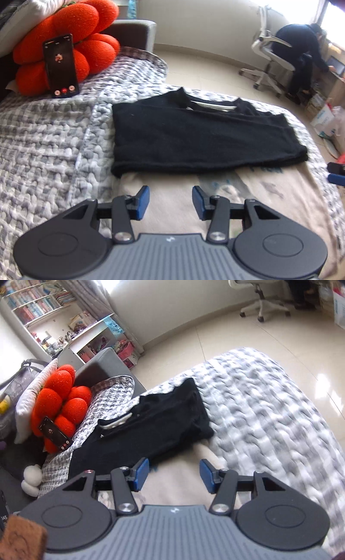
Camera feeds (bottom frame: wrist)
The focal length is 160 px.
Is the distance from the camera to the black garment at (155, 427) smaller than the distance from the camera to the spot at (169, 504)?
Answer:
No.
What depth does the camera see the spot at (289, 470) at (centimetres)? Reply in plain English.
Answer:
The estimated depth of the spot at (289, 470) from the camera is 14.8 centimetres.
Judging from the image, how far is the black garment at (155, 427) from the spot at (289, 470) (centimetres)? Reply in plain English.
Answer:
A string stretched from the black garment at (155, 427) to the spot at (289, 470) would measure 23.1 centimetres.
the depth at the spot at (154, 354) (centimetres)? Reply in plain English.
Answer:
In camera coordinates, the spot at (154, 354) has a depth of 180.6 centimetres.
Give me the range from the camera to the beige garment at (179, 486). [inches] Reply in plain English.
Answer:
From where the picture was taken, the beige garment at (179, 486) is about 8.3 inches away.
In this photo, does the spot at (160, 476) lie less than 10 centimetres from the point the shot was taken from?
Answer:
No.
